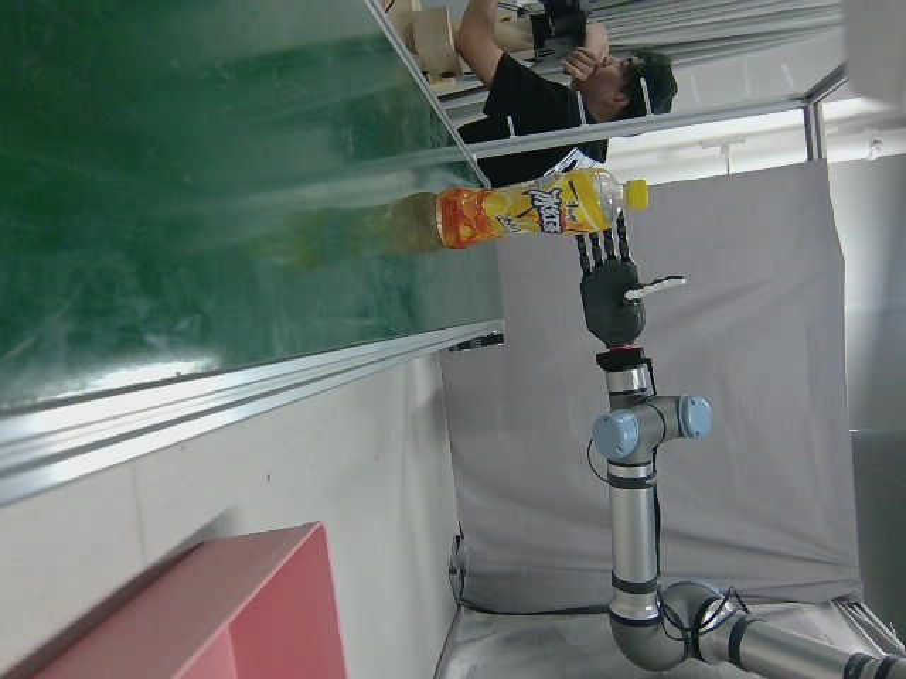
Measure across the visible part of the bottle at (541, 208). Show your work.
Physical size ≈ 5.7 cm
Edge pixels: (538, 180), (545, 233)
Apparent size = √((545 - 538)² + (233 - 180)²) = 53 px
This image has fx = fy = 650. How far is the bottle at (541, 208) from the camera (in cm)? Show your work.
Depth = focal length × physical size / apparent size = 650 × 5.7 / 53 = 69.9 cm
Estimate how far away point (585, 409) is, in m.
1.563
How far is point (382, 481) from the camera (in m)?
1.057
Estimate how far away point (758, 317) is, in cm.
148.5
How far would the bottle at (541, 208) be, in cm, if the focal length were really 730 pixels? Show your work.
Depth = focal length × physical size / apparent size = 730 × 5.7 / 53 = 78.5 cm
